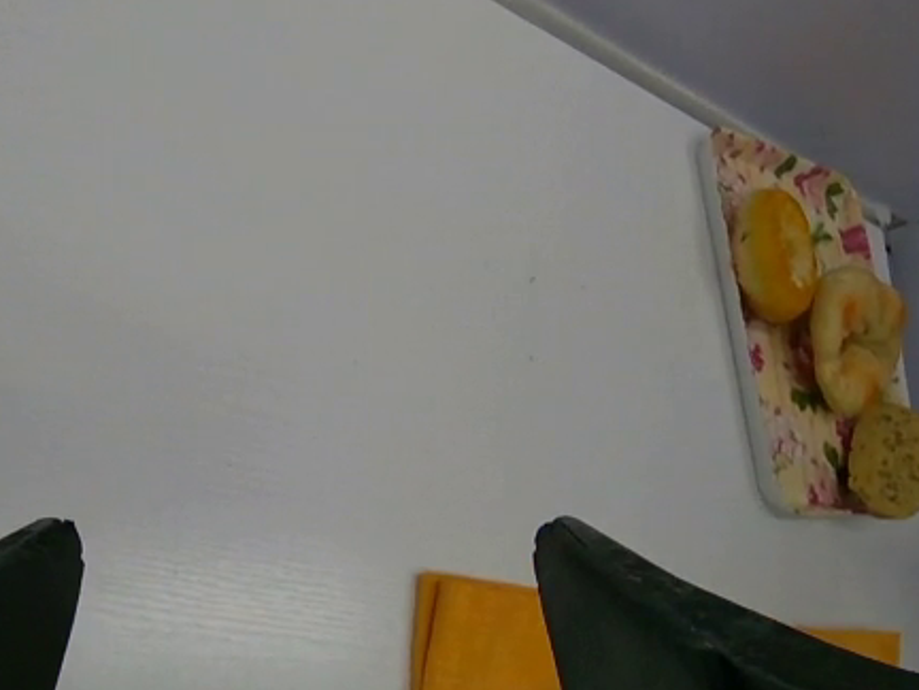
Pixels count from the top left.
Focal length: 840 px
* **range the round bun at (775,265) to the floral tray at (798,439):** 13.0 cm.
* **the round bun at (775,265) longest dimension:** 9.2 cm.
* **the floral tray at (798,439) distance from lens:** 60.5 cm.
